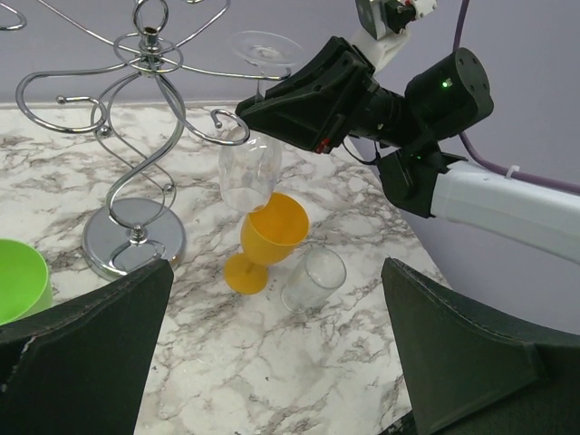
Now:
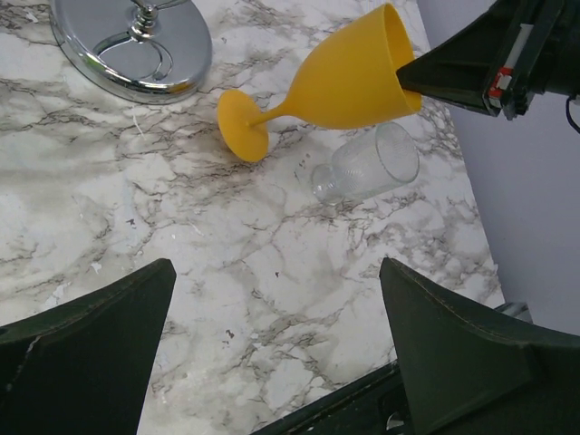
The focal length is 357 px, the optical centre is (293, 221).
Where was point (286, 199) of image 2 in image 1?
[264, 319]
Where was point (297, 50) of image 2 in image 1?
hidden
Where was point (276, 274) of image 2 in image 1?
[266, 378]
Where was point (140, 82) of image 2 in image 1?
hidden
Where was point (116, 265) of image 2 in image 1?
[148, 401]
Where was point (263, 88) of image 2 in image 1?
[231, 243]
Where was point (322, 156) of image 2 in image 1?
[285, 277]
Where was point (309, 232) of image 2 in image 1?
[287, 338]
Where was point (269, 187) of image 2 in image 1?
[249, 313]
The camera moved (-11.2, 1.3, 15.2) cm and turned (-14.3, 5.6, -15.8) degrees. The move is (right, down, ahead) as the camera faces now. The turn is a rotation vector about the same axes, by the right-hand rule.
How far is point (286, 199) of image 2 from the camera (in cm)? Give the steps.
Match in image 1: (264, 319)
Lens distortion: small
Corrected for the turn = (264, 319) rotated by (14.3, -5.6, 15.8) degrees = (217, 213)
Disparity in x = 217 - 286 = -69 px
Pixels from centre = 217 - 293 = -76 px
Depth = (focal length · move right - pixels from centre · move ahead) / disparity = (357 · (-11.2) - (-76) · 15.2) / (-69) = (-3998.4 - (-1155.2)) / (-69) = -2843.2 / (-69) = 41.2 cm
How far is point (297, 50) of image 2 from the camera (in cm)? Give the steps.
Match in image 1: hidden, so can't triangulate
Depth ≈ 47.9 cm
